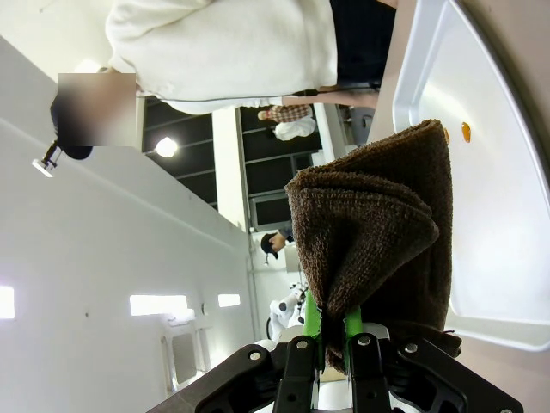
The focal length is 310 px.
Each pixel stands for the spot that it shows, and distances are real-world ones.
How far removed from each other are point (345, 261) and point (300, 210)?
1.01 inches

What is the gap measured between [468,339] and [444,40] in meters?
0.367

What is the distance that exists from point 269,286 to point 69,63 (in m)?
5.124

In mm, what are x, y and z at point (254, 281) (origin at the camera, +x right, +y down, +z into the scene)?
(-309, 1299, 6099)

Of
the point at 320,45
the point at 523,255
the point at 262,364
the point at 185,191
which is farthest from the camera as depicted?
the point at 185,191

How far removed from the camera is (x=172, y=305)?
2.966 m

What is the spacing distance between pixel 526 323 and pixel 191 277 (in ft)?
11.778

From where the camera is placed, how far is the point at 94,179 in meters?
2.143

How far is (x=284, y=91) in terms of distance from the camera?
2.378ft

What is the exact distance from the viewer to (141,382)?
215.6 centimetres

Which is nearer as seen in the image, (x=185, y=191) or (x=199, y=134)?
(x=185, y=191)

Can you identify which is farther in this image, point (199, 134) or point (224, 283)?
point (199, 134)

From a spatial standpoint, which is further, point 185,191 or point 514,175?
point 185,191

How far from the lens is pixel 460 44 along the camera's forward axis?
0.247 m

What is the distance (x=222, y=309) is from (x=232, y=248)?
4.382 ft

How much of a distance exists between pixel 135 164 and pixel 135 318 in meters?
1.419

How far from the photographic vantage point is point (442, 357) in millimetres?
80

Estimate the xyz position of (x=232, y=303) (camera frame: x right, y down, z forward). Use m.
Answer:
(-0.588, 1.352, 4.713)

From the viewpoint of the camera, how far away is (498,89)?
0.676 feet

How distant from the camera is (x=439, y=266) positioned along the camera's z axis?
12.3cm

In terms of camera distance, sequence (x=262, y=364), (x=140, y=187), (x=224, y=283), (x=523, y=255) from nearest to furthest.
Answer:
(x=262, y=364), (x=523, y=255), (x=140, y=187), (x=224, y=283)

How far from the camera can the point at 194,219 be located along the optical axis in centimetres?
400.8

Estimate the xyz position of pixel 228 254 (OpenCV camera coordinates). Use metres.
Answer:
(-0.685, 0.620, 5.022)
